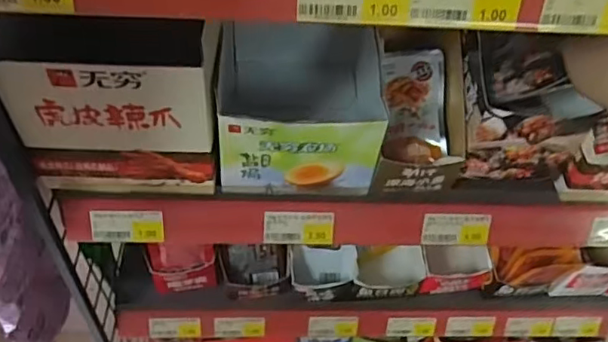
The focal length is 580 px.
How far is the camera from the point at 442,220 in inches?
20.39

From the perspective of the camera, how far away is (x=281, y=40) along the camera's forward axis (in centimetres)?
56.0

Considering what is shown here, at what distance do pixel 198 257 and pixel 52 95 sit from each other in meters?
0.30

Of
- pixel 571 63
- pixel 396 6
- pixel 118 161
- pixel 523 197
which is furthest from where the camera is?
pixel 523 197

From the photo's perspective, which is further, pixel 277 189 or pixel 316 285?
pixel 316 285

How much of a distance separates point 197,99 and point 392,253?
1.372ft

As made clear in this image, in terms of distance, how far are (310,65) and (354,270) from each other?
0.838ft

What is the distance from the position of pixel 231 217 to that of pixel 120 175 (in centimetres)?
17.7

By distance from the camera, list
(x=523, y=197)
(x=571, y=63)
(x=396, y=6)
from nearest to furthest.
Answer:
(x=396, y=6) < (x=571, y=63) < (x=523, y=197)

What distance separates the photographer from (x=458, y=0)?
0.31 m

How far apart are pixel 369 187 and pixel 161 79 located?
0.20 metres

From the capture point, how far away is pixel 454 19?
31.9cm

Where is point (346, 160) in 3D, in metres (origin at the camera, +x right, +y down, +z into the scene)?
(0.034, -0.009, 0.463)

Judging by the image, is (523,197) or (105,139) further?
(523,197)

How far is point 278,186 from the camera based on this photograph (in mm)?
487

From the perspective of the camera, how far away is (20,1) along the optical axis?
0.986ft

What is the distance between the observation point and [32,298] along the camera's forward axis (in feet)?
1.90

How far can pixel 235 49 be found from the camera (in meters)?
0.56

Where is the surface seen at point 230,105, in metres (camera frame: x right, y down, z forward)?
(-0.072, -0.064, 0.572)

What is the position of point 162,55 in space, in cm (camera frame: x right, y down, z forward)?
(-12.6, -10.3, 51.7)

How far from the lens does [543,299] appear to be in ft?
2.45

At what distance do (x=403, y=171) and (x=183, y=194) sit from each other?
18.4 centimetres
